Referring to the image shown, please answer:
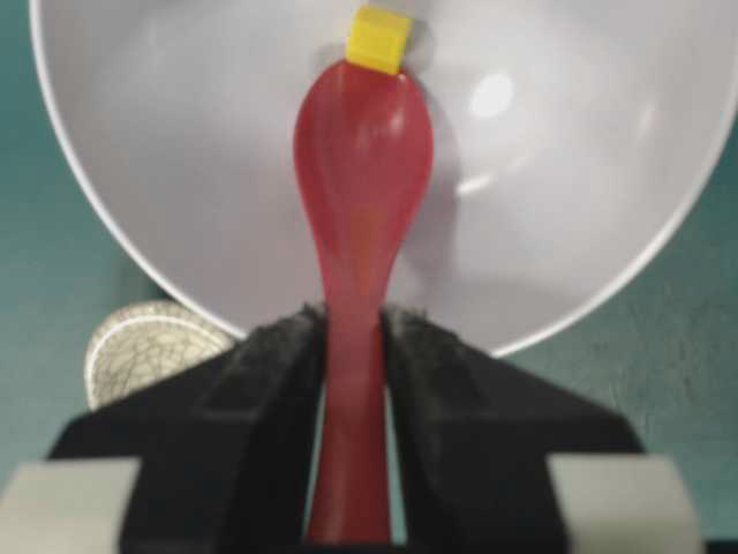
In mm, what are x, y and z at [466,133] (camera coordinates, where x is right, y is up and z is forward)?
(27, 42, 202)

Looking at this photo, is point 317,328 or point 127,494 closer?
point 127,494

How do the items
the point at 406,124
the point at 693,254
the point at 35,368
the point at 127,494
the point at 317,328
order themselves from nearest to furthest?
1. the point at 127,494
2. the point at 317,328
3. the point at 406,124
4. the point at 693,254
5. the point at 35,368

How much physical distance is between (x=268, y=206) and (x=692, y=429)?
0.16 metres

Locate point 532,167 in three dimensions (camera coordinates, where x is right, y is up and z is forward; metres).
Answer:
(0.043, 0.031, 0.191)

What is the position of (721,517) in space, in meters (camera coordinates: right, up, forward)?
(0.124, -0.080, 0.261)

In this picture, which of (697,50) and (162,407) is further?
(697,50)

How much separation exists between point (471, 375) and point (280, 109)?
0.402 ft

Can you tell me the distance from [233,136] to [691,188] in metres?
0.11

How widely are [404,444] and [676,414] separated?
0.516ft

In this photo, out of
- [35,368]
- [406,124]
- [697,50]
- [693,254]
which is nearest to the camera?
[697,50]

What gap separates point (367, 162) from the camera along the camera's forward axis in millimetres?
166

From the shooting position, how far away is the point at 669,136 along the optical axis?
0.16 metres

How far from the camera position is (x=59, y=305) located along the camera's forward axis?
28.3cm

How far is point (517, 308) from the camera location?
17.8cm

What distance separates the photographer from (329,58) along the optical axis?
0.20 meters

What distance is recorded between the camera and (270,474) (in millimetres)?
90

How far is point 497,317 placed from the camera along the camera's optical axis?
17.9cm

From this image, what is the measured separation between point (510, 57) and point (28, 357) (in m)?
0.22

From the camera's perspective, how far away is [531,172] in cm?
19.1

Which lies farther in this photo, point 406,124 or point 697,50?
point 406,124

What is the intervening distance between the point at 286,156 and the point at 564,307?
0.275 feet

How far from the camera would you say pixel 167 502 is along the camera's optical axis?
68mm
